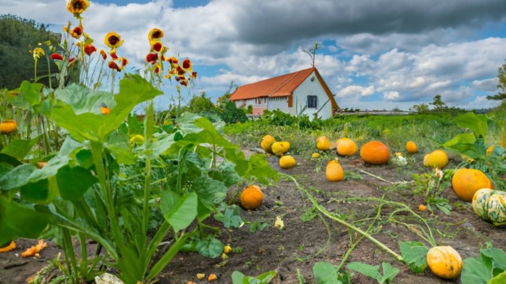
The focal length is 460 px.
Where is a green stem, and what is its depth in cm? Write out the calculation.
Position in the image: (346, 223)
Opposite edges: (286, 176), (403, 261)
Size in the image = sqrt((403 - 286)^2 + (261 - 176)^2) = 145 px
Real size ≈ 58.1 cm
Distance from the camera = focal length * real size / size in the image = 460 * 58.1 / 145 = 184.3 cm
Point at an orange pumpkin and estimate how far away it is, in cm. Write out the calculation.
Position in the image: (469, 183)
Opposite edges: (451, 185), (490, 180)
Size in the image = sqrt((490 - 451)^2 + (185 - 180)^2) = 39 px
Real size ≈ 22.1 cm
Distance from the camera = focal length * real size / size in the image = 460 * 22.1 / 39 = 260.7 cm
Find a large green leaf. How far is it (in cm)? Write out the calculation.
Position in the image: (94, 117)
Opposite edges: (59, 125), (154, 88)
Size in the image = sqrt((154 - 59)^2 + (125 - 88)^2) = 102 px
Real size ≈ 28.1 cm
Distance from the camera = focal length * real size / size in the image = 460 * 28.1 / 102 = 126.7 cm
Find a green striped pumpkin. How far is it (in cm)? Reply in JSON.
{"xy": [495, 207], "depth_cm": 225.8}
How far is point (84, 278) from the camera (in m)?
1.662
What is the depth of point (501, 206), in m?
2.252
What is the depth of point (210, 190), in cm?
156.4
